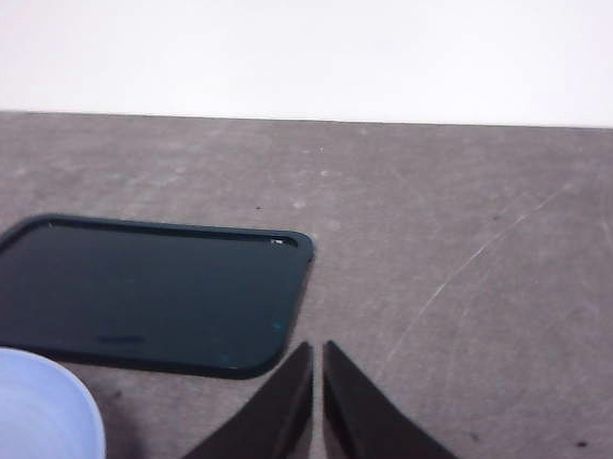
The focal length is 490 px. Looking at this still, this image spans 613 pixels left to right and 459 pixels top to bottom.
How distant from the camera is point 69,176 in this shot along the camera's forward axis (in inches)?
21.82

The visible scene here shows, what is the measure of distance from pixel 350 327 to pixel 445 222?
175 millimetres

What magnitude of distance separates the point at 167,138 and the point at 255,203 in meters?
0.241

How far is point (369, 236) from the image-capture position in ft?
1.413

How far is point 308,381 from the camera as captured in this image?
0.099 metres

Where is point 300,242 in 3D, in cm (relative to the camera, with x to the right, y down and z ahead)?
(-0.5, 1.1, 40.4)

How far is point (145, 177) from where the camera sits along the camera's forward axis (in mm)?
548

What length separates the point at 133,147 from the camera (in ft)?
2.085

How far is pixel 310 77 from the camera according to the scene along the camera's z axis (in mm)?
705

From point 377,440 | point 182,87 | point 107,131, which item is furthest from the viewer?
point 182,87

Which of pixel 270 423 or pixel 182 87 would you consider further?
pixel 182 87

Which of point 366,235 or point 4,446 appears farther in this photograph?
point 366,235

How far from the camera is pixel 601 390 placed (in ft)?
0.899

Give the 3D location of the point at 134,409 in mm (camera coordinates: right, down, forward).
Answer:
(-95, 100, 270)

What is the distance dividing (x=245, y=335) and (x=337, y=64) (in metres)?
0.492

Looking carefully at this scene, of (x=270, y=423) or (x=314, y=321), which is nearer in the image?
(x=270, y=423)

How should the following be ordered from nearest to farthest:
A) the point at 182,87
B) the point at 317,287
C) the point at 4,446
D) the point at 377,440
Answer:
1. the point at 377,440
2. the point at 4,446
3. the point at 317,287
4. the point at 182,87

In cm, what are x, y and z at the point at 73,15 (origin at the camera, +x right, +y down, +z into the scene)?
(-32.9, -30.3, 70.7)

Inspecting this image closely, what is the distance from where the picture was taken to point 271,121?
2.387ft

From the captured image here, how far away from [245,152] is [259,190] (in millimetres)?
117

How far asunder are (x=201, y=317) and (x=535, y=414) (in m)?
0.210

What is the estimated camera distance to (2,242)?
0.408m

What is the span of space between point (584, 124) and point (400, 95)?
0.854 ft
